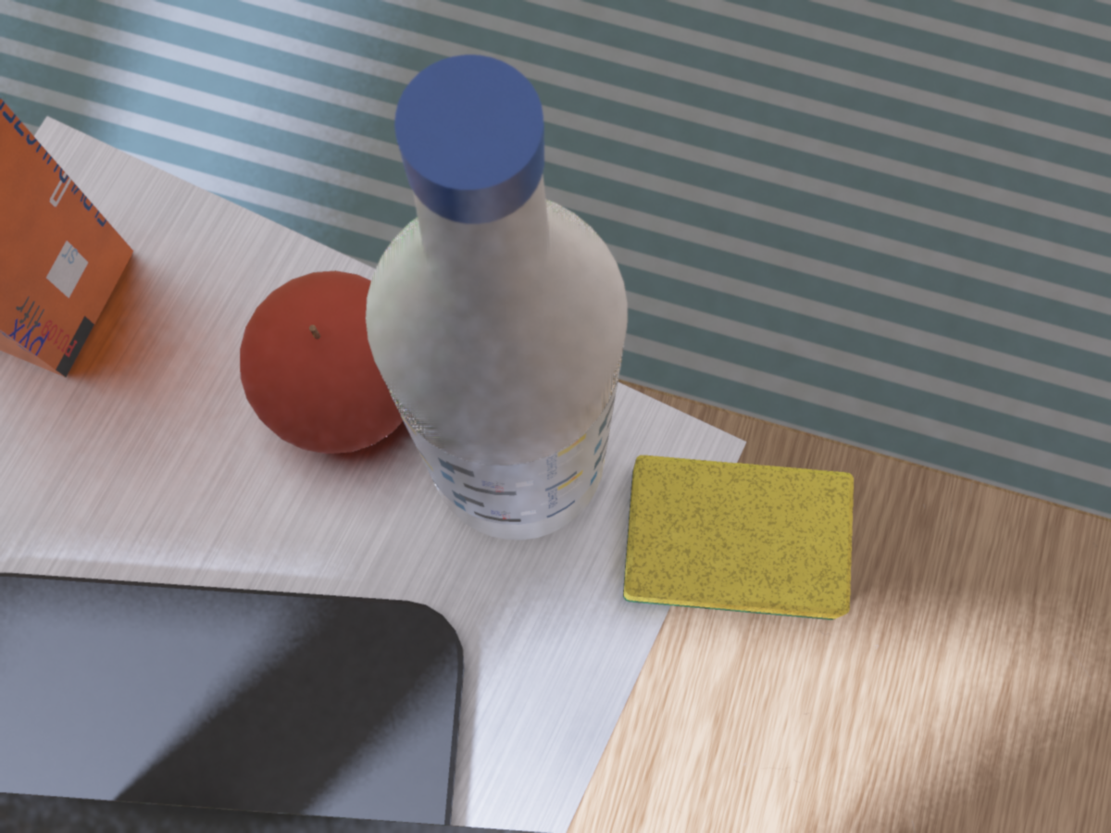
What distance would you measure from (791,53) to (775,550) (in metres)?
1.235

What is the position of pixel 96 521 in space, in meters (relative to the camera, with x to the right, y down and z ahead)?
(-0.197, 0.045, 0.536)

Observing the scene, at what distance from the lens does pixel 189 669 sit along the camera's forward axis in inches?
20.09

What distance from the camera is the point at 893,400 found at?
149.0 cm

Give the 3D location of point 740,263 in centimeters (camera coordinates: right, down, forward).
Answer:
(22.7, -18.8, 153.4)

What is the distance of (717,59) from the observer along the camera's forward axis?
5.262 ft

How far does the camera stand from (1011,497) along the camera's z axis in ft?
1.766

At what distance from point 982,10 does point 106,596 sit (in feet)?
4.784

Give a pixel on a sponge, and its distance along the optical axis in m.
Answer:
(740, 538), 0.508 m

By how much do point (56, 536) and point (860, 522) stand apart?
0.344 meters

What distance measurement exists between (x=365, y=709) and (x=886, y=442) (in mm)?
1081

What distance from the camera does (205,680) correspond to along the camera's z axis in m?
0.509

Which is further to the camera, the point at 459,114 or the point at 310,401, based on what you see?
the point at 310,401

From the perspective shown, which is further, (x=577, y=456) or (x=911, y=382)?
(x=911, y=382)

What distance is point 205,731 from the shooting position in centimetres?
50.4

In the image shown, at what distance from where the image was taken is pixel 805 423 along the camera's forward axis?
1483 mm

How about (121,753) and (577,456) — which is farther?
(121,753)

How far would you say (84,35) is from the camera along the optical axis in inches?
63.58
